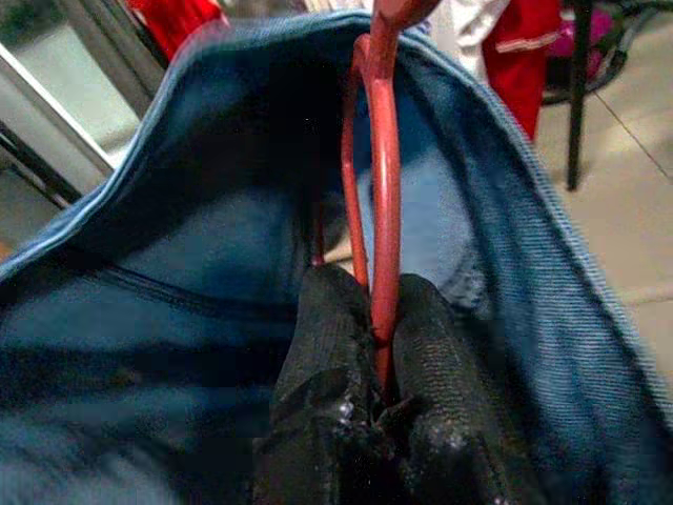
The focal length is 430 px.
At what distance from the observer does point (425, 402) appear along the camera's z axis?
58 mm

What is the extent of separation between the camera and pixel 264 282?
0.19 metres

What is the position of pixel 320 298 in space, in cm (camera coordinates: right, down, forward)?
(-0.3, 0.9, 7.5)

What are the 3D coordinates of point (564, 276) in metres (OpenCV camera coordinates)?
(0.048, 0.006, 0.089)

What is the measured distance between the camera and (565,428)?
0.288ft

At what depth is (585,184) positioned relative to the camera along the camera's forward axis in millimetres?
936

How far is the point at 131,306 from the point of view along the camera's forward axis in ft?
0.52

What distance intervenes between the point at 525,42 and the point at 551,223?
676 millimetres

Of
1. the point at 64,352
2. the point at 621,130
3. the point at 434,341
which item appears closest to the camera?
the point at 434,341

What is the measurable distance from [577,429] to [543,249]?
0.123 ft

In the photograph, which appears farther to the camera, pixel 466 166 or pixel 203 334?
pixel 203 334

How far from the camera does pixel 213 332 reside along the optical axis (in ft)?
0.62

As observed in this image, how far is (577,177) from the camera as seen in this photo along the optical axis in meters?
0.92

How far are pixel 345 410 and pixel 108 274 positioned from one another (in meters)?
0.12

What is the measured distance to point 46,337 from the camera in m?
0.14

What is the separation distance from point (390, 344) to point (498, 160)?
0.05 metres

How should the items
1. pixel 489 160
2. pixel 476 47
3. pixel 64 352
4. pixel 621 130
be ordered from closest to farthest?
pixel 489 160, pixel 64 352, pixel 476 47, pixel 621 130

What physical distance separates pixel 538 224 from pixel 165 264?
0.426ft

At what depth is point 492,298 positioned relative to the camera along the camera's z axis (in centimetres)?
11.2

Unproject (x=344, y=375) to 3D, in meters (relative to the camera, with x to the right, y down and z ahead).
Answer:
(0.001, 0.018, 0.061)

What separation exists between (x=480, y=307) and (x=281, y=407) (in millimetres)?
75
